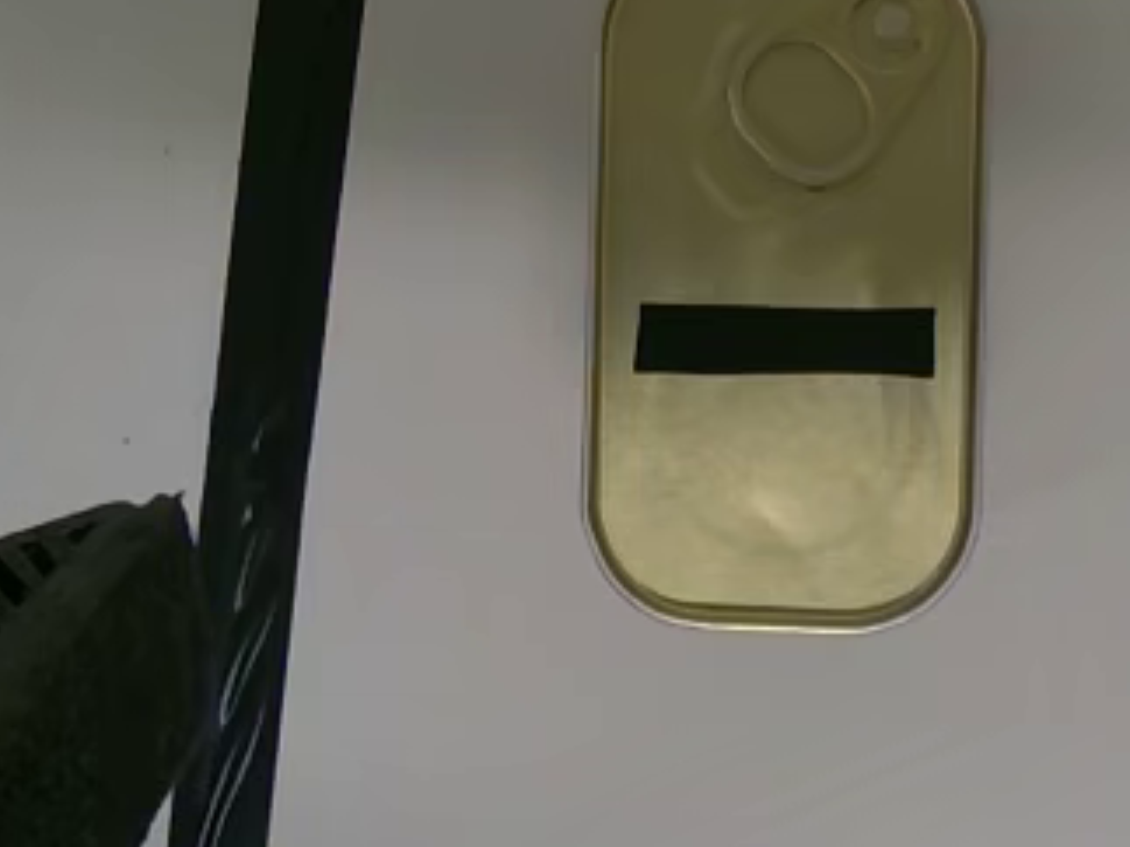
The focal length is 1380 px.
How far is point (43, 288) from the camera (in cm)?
24.2
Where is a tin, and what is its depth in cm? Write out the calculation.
Location: (778, 449)
Edge pixels: (591, 270), (976, 282)
Size in the image = √((976 − 591)² + (282 − 270)²) = 385 px
Physical size ≈ 5.6 cm
Distance from the camera = focal length × physical size ÷ size in the image = 1380 × 5.6 ÷ 385 = 20.1 cm
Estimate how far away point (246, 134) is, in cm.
24.1
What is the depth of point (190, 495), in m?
0.244
